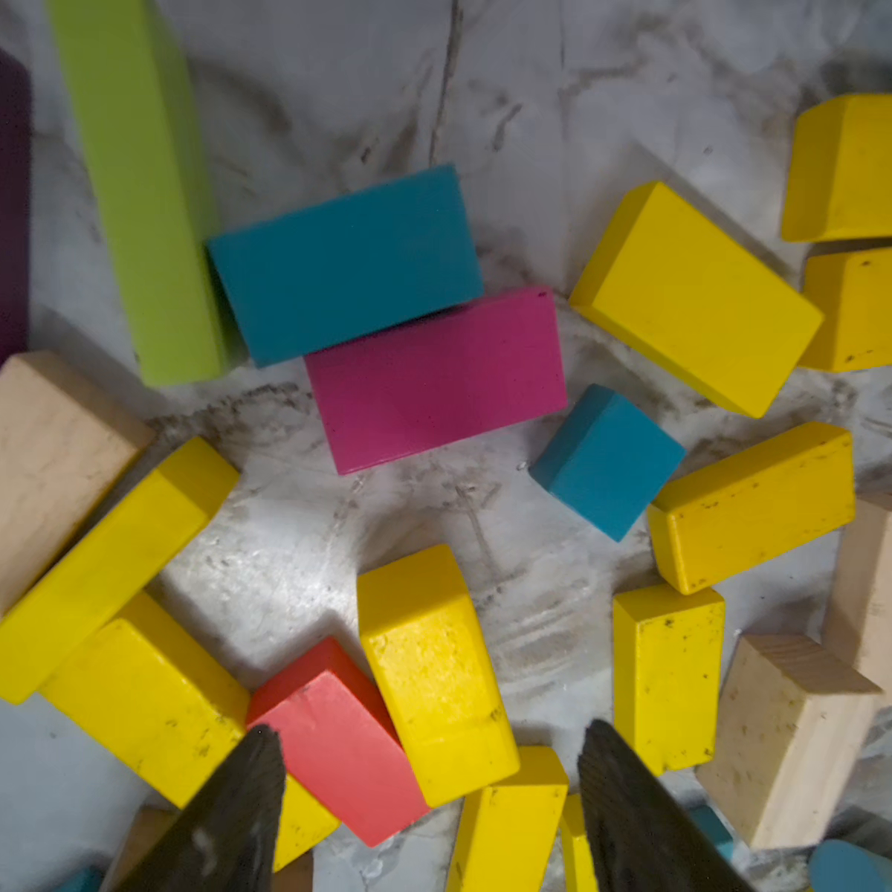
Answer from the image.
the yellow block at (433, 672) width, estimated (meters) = 0.028
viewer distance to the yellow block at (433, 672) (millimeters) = 126
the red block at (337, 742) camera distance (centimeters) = 14.3
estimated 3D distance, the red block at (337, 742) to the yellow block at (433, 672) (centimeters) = 4.1
